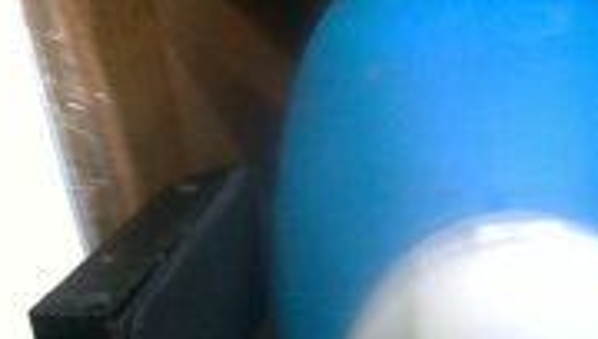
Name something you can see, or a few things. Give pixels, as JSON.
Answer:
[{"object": "blue bottle", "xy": [493, 144]}]

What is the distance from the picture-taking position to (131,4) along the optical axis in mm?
105

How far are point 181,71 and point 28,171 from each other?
18.4cm

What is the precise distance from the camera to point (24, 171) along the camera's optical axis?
0.935ft

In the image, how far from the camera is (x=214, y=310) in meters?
0.083

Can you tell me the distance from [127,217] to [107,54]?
24mm

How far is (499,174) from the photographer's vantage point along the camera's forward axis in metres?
0.076

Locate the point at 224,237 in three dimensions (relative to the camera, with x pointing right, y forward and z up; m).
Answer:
(-0.008, 0.086, -0.008)

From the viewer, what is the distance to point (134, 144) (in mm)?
91

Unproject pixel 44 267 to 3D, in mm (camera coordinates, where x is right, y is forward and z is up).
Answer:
(-91, 292, -36)

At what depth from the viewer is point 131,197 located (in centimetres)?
8.2

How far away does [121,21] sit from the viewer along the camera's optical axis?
0.331ft

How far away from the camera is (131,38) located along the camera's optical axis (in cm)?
10.3
